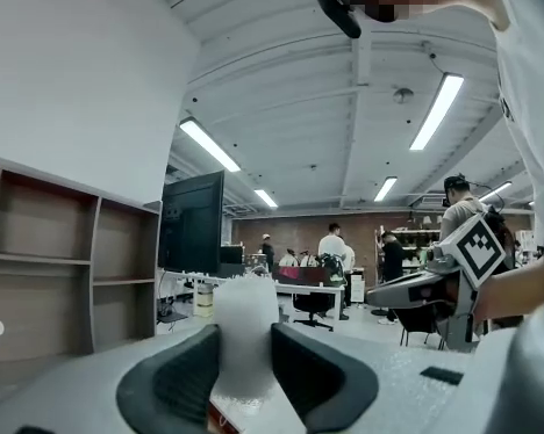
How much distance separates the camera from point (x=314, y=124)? 2.40 metres
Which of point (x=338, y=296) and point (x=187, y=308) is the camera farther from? point (x=187, y=308)
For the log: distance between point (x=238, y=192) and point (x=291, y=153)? 1.95 metres
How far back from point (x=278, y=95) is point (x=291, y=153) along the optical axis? 1.17 metres
